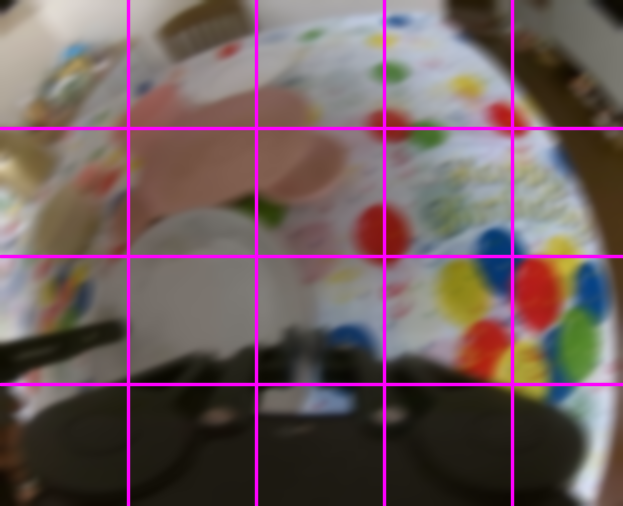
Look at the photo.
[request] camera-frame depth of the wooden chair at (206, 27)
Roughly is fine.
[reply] 838 millimetres
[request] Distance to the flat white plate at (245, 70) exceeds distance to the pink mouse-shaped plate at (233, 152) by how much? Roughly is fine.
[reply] 76 millimetres
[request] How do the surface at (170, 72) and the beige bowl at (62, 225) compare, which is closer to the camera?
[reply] the beige bowl at (62, 225)
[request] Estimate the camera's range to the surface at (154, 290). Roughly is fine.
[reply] 196 millimetres
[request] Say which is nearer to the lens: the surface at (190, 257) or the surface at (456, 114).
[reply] the surface at (190, 257)
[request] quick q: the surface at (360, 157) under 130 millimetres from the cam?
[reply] no
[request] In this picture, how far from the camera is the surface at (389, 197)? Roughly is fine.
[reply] 212 millimetres
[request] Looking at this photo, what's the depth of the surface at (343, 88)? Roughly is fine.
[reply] 280 millimetres
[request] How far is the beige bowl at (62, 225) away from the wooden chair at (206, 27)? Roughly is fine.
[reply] 1095 millimetres
